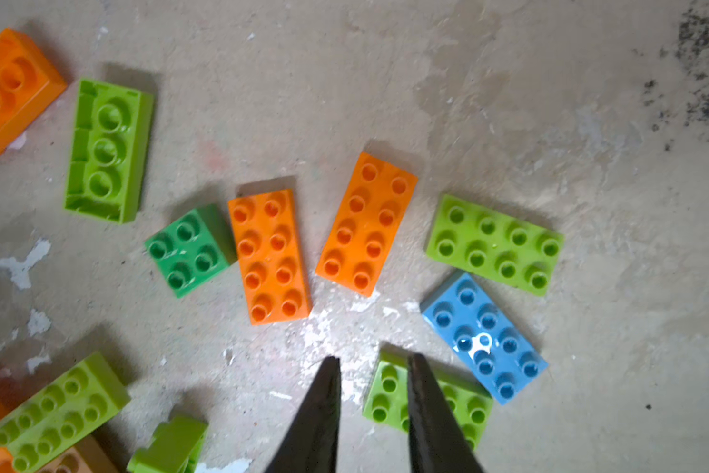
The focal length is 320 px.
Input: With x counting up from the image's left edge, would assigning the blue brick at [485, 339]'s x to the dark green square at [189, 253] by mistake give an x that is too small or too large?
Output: Too large
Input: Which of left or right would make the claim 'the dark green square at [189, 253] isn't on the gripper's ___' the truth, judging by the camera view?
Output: Right
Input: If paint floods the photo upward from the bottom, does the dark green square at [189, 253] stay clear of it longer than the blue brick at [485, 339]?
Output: Yes
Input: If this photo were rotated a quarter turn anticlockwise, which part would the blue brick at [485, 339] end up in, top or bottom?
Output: Top
